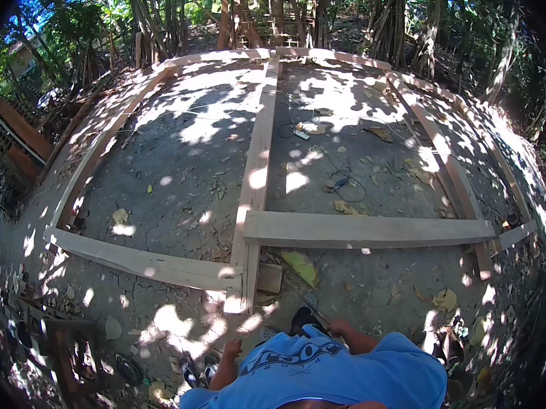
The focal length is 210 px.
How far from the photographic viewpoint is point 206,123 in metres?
2.286

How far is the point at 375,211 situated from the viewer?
1.707 metres

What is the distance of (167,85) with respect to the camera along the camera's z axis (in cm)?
304.7

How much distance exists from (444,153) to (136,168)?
352.6 centimetres

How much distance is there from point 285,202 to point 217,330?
1.158m

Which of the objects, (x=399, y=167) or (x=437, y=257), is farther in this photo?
(x=399, y=167)

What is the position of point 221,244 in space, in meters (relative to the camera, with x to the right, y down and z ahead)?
(-0.399, 0.310, 1.571)

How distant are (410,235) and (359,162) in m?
1.093

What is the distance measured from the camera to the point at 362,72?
3322mm

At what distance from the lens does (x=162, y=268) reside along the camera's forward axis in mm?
1185

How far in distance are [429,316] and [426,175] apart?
1577 millimetres

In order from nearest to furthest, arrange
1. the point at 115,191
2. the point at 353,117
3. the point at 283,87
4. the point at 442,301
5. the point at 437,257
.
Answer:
the point at 442,301 → the point at 437,257 → the point at 115,191 → the point at 353,117 → the point at 283,87

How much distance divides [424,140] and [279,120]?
6.871ft

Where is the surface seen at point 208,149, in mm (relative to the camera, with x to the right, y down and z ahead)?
(-691, -598, 2135)

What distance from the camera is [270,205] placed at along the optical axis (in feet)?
5.662

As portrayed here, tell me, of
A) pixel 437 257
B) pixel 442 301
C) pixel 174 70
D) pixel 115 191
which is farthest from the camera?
pixel 174 70

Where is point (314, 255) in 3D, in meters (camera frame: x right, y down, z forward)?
(0.313, 0.386, 1.525)

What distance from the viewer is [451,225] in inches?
49.87

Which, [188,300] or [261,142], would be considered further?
[261,142]

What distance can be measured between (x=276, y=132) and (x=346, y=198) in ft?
3.437

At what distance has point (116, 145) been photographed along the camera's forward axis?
7.327 ft

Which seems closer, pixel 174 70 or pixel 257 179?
pixel 257 179

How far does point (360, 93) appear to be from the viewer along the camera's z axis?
2883 mm
